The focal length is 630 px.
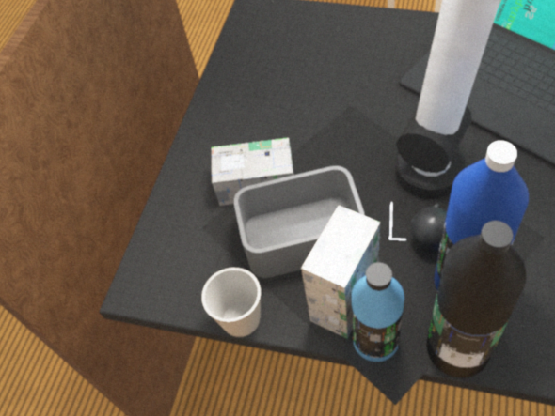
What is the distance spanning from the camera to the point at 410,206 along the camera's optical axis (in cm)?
100.7

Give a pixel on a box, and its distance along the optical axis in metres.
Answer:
[248,166], 1.001 metres

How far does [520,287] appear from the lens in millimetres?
660

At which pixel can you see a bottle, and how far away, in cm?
(377,313), 75.4 cm

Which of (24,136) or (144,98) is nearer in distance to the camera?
(24,136)

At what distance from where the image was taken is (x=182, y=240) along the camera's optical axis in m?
1.02

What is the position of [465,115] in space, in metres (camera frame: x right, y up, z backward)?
(0.281, 0.139, -0.932)

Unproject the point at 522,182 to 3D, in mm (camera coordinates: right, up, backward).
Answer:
(281, 29, -712)

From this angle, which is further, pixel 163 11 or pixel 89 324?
pixel 163 11

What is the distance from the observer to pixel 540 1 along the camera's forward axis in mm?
1116

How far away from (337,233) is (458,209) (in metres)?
0.16

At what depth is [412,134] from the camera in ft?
2.98

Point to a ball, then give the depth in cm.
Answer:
[428,227], 91.2 cm

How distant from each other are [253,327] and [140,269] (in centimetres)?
21.3

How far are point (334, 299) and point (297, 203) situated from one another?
0.821ft

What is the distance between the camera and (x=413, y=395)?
1752 millimetres

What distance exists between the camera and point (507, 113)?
1073 millimetres

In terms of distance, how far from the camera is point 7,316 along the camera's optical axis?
203.2 centimetres

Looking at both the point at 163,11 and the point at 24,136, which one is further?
the point at 163,11

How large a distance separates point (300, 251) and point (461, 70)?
0.34 meters
